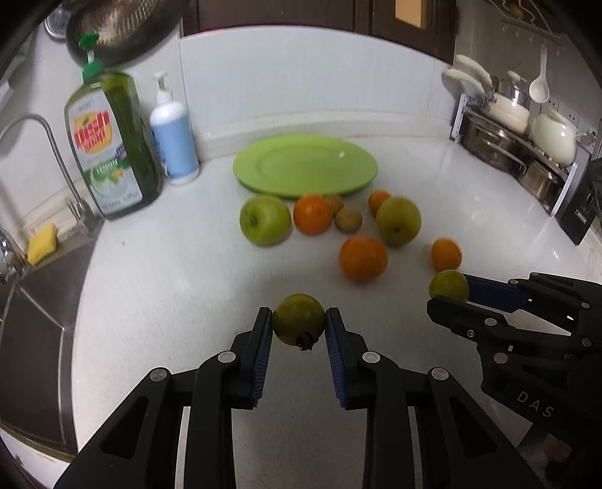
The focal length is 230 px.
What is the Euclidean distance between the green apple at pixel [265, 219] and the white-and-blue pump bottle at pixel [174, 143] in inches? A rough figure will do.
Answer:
8
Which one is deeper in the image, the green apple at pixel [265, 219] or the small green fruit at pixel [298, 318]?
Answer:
green apple
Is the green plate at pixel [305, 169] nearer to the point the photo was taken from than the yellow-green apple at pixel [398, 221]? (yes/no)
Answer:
No.
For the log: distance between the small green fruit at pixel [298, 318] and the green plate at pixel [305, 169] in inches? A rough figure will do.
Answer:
11
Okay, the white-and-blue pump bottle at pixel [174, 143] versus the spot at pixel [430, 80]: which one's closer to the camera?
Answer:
white-and-blue pump bottle at pixel [174, 143]
